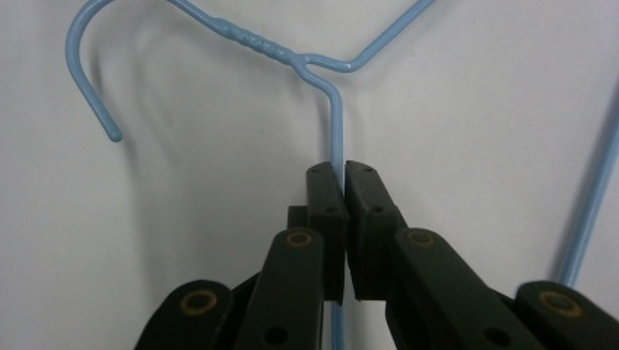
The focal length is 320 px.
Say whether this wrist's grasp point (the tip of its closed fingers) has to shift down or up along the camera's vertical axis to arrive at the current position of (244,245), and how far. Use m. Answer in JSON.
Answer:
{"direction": "down", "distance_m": 0.020}

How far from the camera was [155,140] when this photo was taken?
12.4 centimetres

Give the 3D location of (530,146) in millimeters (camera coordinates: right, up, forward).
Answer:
(83, 11, 118)

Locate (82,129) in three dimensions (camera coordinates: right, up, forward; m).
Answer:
(-0.090, 0.018, 0.126)

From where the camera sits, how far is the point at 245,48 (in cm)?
12.7

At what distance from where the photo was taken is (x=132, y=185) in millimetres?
123

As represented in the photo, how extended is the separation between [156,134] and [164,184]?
0.020 m

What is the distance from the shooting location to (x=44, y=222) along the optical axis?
123mm

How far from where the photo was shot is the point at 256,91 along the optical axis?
125 mm

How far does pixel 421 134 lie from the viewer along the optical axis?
121mm

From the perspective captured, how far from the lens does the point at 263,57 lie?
12.6cm

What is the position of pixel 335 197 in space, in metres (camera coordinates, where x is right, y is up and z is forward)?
(0.007, -0.006, 0.083)

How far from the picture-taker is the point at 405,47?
0.408 ft

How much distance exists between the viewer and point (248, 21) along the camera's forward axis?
0.128 meters

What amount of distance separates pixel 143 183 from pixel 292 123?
0.062 m

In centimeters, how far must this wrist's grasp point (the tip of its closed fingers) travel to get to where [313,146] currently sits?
2.1

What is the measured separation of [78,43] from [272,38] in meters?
0.079

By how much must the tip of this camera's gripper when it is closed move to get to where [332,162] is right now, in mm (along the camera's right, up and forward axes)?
(0, 11, 3)

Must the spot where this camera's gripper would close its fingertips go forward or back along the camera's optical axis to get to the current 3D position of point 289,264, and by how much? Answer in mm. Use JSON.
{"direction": "back", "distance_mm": 53}

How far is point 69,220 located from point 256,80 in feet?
0.298

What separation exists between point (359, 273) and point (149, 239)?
0.084 m

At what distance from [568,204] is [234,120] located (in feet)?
0.423
